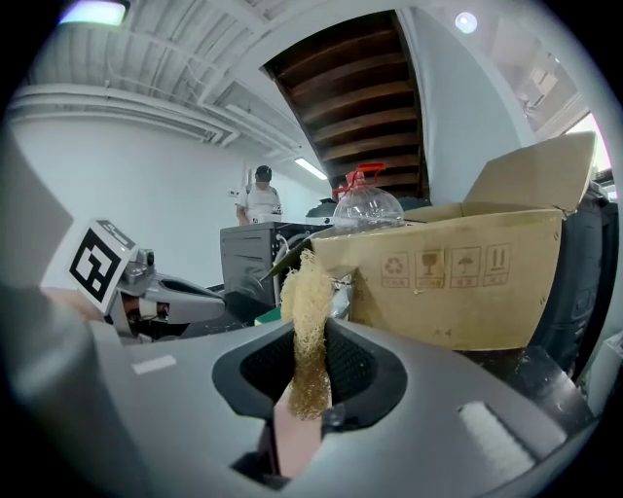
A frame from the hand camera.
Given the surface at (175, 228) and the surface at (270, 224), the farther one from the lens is the surface at (175, 228).
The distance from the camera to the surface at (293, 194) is 11ft.
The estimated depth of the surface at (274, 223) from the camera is 2ft.
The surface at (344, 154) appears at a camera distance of 5ft.
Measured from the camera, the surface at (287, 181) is 10ft away.
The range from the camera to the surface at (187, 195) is 5ft.
